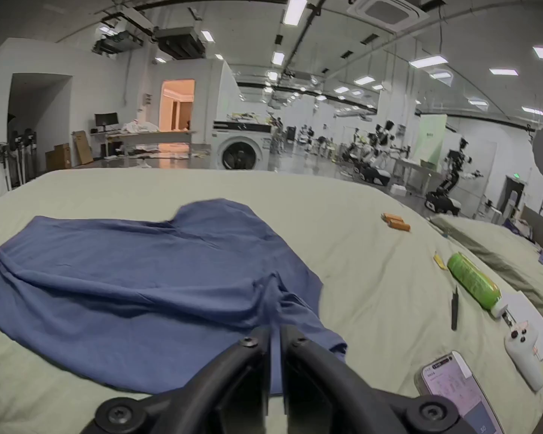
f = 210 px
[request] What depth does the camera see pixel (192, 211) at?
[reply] about 42.5 cm
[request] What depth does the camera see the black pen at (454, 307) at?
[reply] about 25.2 cm
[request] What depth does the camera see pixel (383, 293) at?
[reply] about 29.3 cm
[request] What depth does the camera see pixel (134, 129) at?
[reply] about 186.9 cm
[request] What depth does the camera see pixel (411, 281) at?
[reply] about 32.4 cm
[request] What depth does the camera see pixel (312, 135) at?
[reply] about 738.1 cm
